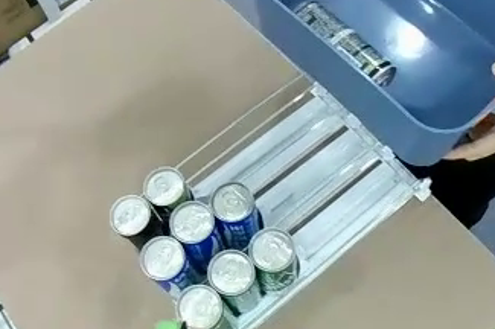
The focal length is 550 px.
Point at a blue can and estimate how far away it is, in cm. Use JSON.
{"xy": [232, 201], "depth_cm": 63.0}
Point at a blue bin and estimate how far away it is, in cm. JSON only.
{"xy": [418, 0], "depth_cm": 60.9}
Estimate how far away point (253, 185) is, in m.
0.78
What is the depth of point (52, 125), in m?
0.82
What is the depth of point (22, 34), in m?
1.90
